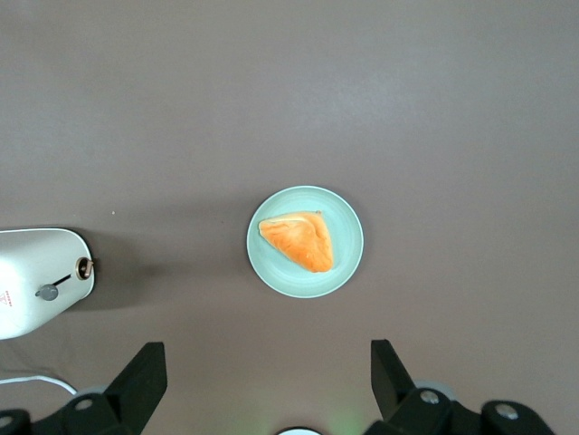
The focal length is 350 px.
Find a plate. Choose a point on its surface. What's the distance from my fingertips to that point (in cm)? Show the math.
Where the fingertips would meet: at (271, 338), depth ~ 15.5 cm
Plate: at (288, 278), depth ~ 62.2 cm
Ahead = object depth - fingertip depth = 62.2 - 15.5 = 46.7 cm
Right of the fingertips ~ 0.0 cm
Down from the fingertips ~ 5.5 cm
Distance = sqrt(ahead**2 + right**2 + down**2) = sqrt(46.7**2 + 0.0**2 + 5.5**2) = 47.0 cm
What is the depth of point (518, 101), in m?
0.575
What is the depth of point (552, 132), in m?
0.585
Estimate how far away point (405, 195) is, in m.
0.606
